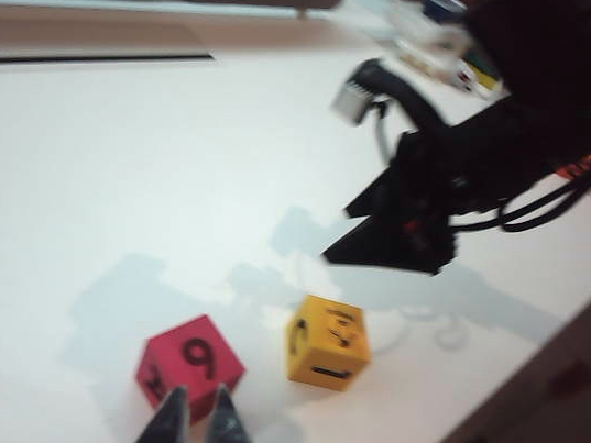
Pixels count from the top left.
Which way is the yellow letter block from the gripper, left or right?
Right
Compute the distance along the gripper's forward axis from the finger tips to the yellow letter block.
0.223 m
